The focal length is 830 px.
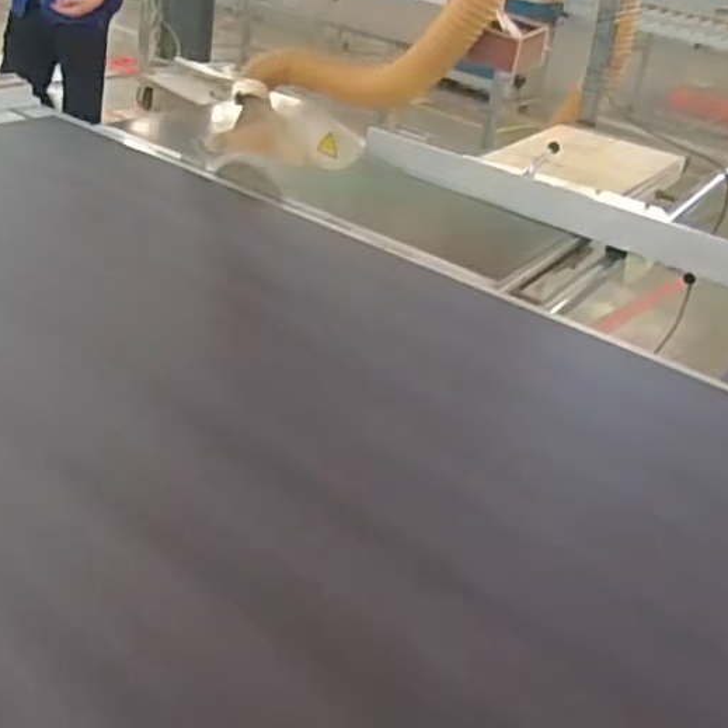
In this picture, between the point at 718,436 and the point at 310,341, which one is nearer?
the point at 718,436

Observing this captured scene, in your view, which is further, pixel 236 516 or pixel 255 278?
pixel 255 278

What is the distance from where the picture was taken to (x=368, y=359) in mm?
1324

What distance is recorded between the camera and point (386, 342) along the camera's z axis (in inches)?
53.94

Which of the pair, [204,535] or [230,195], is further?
[230,195]

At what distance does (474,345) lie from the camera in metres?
1.383

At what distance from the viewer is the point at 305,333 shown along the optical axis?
137.6 centimetres

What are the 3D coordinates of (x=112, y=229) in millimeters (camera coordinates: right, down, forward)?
(-526, -284, 1703)

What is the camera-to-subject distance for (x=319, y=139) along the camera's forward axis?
1.789m

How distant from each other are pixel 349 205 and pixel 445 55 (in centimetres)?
80.9

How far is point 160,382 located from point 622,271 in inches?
46.98

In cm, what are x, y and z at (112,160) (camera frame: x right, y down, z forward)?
(-63.2, -51.3, 202.3)

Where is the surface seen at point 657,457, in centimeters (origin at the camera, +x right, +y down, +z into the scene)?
(40.1, 12.2, 118.3)

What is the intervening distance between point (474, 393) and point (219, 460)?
0.403 metres

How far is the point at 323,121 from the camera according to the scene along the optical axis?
1.772 meters

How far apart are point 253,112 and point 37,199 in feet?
1.687

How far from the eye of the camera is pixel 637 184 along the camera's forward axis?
238.6cm

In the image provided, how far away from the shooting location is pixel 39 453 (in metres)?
1.022

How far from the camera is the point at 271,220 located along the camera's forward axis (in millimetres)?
1801

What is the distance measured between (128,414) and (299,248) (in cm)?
69.0

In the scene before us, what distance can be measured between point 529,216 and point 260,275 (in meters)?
0.814

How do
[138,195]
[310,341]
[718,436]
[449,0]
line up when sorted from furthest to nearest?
[138,195] > [449,0] > [310,341] > [718,436]

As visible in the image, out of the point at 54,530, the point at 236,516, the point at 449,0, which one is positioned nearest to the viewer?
the point at 54,530
